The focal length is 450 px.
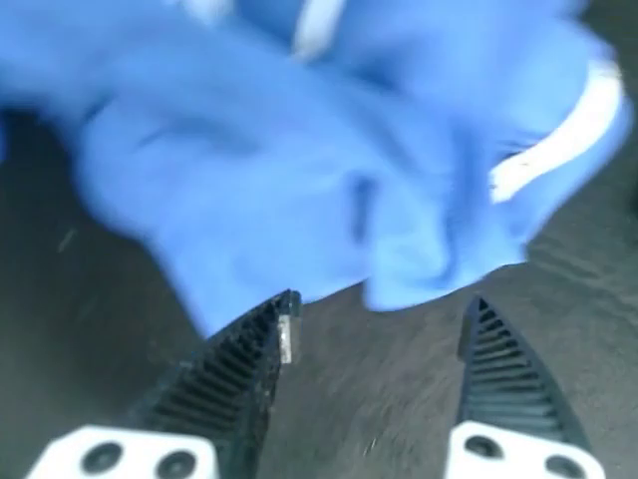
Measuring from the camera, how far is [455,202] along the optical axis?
0.189 m

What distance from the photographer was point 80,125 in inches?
7.10

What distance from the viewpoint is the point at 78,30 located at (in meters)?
0.164

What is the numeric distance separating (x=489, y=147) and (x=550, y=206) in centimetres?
3.8

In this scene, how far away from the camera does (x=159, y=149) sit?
0.592 feet

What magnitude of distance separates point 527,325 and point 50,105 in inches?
8.94

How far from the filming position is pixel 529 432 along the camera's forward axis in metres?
0.083

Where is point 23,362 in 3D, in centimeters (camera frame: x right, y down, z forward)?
(-14.7, 5.9, 21.7)

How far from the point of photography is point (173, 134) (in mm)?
180

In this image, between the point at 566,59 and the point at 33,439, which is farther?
the point at 33,439

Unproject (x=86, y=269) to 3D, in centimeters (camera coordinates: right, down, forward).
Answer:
(-10.7, 1.3, 20.2)

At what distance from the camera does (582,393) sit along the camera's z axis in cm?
22.6

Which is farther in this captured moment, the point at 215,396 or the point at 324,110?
the point at 324,110

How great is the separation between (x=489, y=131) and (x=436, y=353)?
0.349ft

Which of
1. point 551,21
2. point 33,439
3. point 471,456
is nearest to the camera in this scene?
point 471,456

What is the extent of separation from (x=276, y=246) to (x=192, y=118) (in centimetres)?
6.2

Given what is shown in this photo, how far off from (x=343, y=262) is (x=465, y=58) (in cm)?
9.4

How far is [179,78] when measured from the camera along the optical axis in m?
0.170

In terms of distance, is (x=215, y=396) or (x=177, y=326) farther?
(x=177, y=326)

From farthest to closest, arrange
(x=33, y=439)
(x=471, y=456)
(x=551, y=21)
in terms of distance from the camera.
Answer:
(x=33, y=439), (x=551, y=21), (x=471, y=456)

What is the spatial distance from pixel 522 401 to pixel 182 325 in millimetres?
162

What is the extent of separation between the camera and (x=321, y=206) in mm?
189

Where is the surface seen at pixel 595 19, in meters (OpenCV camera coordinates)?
(0.103, -0.084, 0.171)
